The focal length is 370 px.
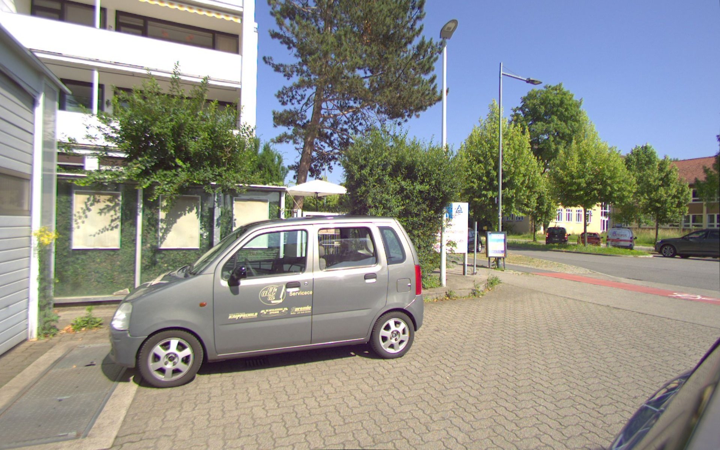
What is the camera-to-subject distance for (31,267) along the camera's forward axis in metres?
4.70

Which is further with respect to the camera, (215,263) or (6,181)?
(6,181)

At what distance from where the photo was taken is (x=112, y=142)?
5.63 meters

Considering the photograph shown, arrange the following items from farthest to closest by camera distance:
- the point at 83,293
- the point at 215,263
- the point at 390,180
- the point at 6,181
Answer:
the point at 390,180 > the point at 83,293 > the point at 6,181 > the point at 215,263

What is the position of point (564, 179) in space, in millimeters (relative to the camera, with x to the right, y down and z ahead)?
(13908, -2628, 24766)

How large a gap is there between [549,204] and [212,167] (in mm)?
37675

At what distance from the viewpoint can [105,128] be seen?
19.3 feet

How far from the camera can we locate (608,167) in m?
22.5

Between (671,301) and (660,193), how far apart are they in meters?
24.1

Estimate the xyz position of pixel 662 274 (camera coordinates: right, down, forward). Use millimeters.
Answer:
(11481, 1926, 13917)

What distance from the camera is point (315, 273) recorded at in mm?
5439

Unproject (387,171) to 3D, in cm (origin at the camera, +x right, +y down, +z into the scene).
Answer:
(62, -91, 719)

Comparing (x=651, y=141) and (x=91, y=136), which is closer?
(x=91, y=136)

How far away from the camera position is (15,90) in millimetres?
4255

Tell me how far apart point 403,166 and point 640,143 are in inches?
2251

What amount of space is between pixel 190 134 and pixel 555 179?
2419 cm

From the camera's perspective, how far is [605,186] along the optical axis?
902 inches

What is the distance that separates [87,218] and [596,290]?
10605 mm

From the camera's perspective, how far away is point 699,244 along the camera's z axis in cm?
2081

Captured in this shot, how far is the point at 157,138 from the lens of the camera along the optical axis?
583cm

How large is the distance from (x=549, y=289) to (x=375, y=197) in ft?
15.6

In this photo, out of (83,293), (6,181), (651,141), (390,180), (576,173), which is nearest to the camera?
(6,181)

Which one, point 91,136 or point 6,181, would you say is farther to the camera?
point 91,136
